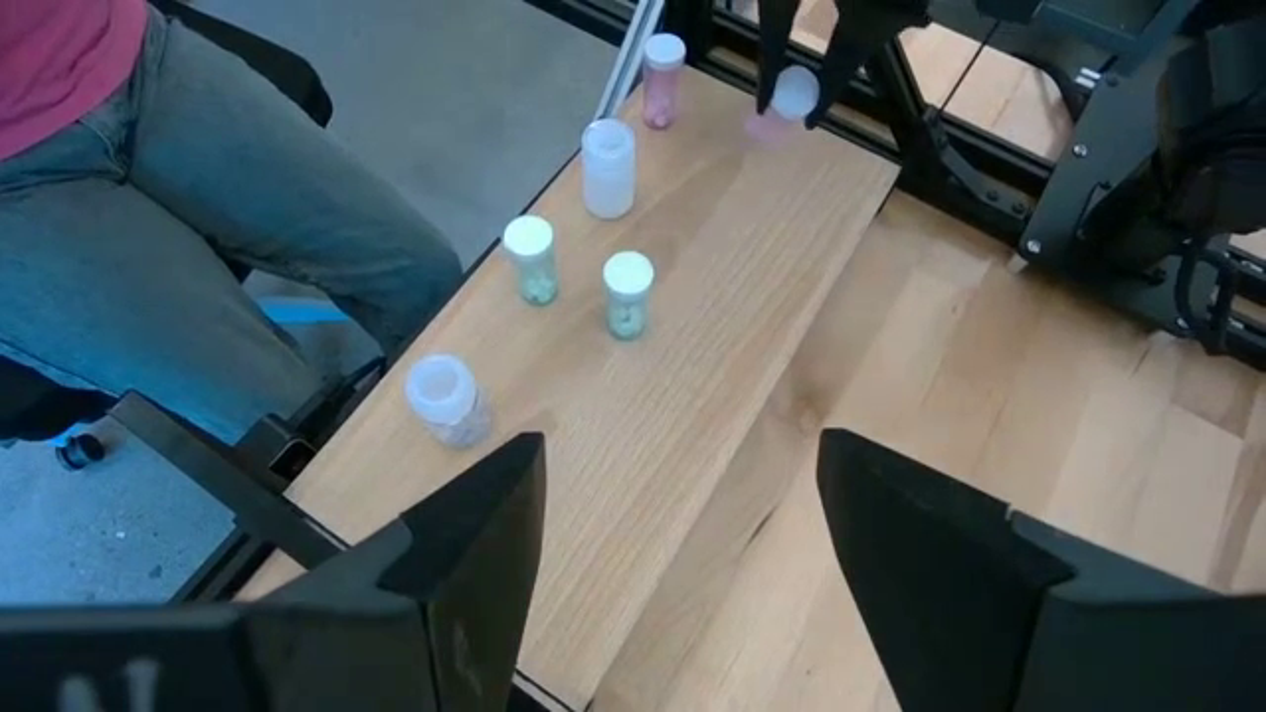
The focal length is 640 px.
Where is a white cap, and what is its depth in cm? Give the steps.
Location: (442, 392)
Edges: (415, 363), (465, 414)
Apparent size = sqrt((465 - 415)^2 + (414 - 363)^2) = 71 px
Real size ≈ 3.5 cm
Depth = focal length * real size / apparent size = 640 * 3.5 / 71 = 31.5 cm
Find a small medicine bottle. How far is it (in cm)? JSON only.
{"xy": [529, 234], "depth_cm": 34.5}
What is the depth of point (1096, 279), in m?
0.44
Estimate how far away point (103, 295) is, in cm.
64.4
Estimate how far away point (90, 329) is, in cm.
64.7
